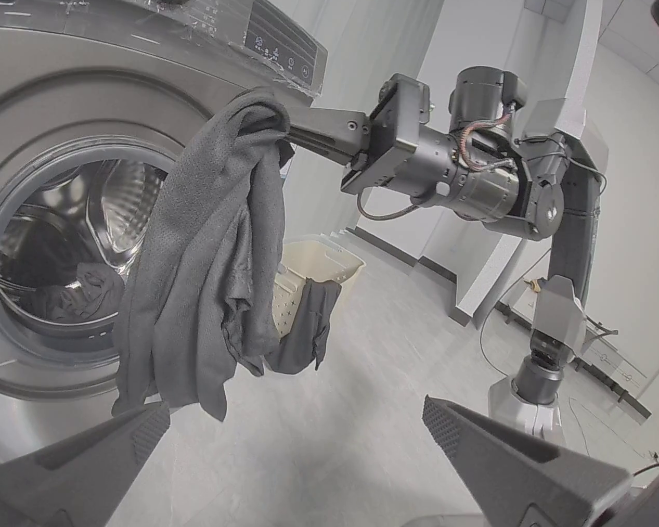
The cream laundry basket at column 310, row 258 sits 1.126 meters from the camera.
The picture puts the dark cloth at column 307, row 332 at a depth of 0.740 meters.
The surface at column 102, row 290 appears at a camera distance of 0.425 meters.
The front-to-back separation from the surface at column 385, row 384 back to the surface at column 422, row 48 is 0.914 meters.
